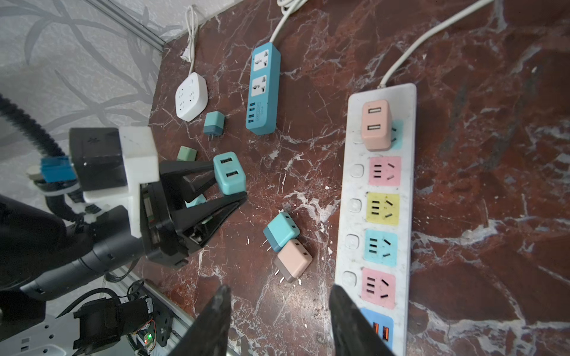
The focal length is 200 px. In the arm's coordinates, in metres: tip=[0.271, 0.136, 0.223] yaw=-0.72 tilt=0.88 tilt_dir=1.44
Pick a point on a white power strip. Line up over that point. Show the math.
White power strip: at (373, 276)
Spot straight below the gripper: (359, 253)
Gap right in the image: about 0.013 m
Gap up in the image: about -0.023 m
Image right, in the arm's axes = (cos(yaw), sin(yaw)) = (cos(-0.72), sin(-0.72)) = (0.752, -0.659)
Image up, in the arm's axes = (-sin(yaw), cos(yaw)) = (0.659, 0.752)
Move = gap right * image right + gap up * image up = 0.013 * (0.752, -0.659) + (-0.023) * (0.659, 0.752) = (-0.005, -0.026) m
Goal = tip + move = (0.271, 0.136) + (-0.005, -0.026) = (0.266, 0.110) m
Distance to move = sqrt((-0.005)^2 + (-0.026)^2) = 0.026 m
Already lined up (within 0.02 m)? 0.026 >= 0.02, so no
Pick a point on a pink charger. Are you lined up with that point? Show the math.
Pink charger: at (377, 115)
Spot straight below the gripper: (359, 253)
Gap right in the image: about 0.041 m
Gap up in the image: about 0.137 m
Image right, in the arm's axes = (cos(yaw), sin(yaw)) = (cos(-0.72), sin(-0.72)) = (0.752, -0.659)
Image up, in the arm's axes = (-sin(yaw), cos(yaw)) = (0.659, 0.752)
Move = gap right * image right + gap up * image up = 0.041 * (0.752, -0.659) + 0.137 * (0.659, 0.752) = (0.121, 0.076) m
Goal = tip + move = (0.271, 0.136) + (0.121, 0.076) = (0.392, 0.212) m
Distance to move = sqrt(0.121^2 + 0.076^2) = 0.143 m
Lined up (within 0.02 m)? 0.143 >= 0.02, so no
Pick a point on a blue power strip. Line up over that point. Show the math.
Blue power strip: at (266, 58)
Spot straight below the gripper: (359, 253)
Gap right in the image: about -0.136 m
Gap up in the image: about 0.324 m
Image right, in the arm's axes = (cos(yaw), sin(yaw)) = (cos(-0.72), sin(-0.72)) = (0.752, -0.659)
Image up, in the arm's axes = (-sin(yaw), cos(yaw)) = (0.659, 0.752)
Move = gap right * image right + gap up * image up = -0.136 * (0.752, -0.659) + 0.324 * (0.659, 0.752) = (0.111, 0.333) m
Goal = tip + move = (0.271, 0.136) + (0.111, 0.333) = (0.382, 0.469) m
Distance to move = sqrt(0.111^2 + 0.333^2) = 0.351 m
Already lined up (within 0.02 m)? 0.351 >= 0.02, so no
